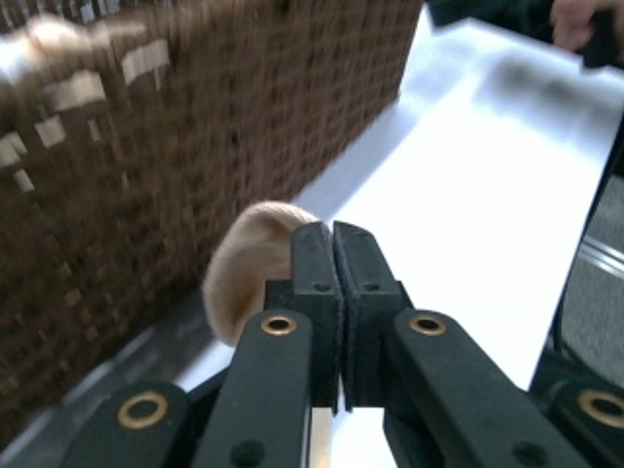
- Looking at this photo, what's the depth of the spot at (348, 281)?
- 8.7cm or so.
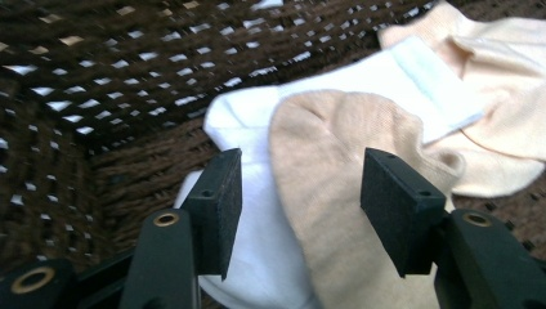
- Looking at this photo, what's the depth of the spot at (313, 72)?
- 19.3cm or so.
